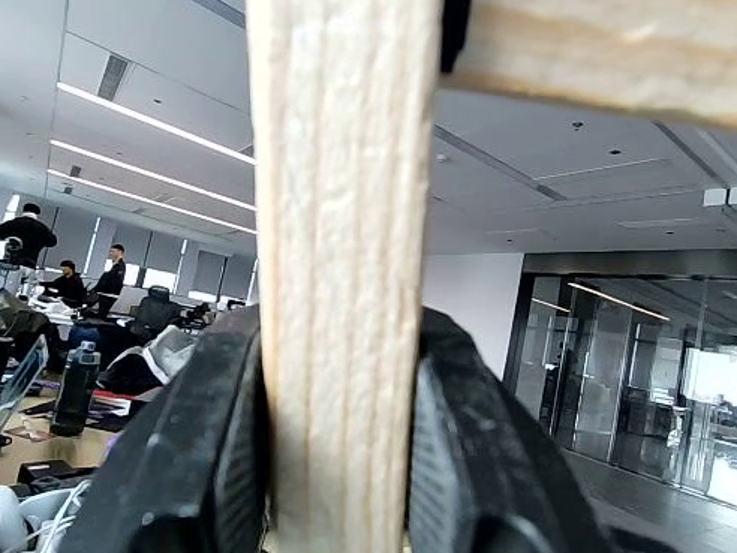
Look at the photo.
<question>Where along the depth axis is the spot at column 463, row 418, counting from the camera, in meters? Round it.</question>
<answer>0.06</answer>
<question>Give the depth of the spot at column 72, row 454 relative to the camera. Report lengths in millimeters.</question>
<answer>913</answer>
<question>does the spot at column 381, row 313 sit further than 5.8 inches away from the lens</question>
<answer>nope</answer>
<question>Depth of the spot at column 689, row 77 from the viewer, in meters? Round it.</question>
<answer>0.07</answer>
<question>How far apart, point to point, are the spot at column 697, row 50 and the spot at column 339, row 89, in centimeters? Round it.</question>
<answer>5</answer>
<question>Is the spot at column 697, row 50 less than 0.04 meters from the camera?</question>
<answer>nope</answer>
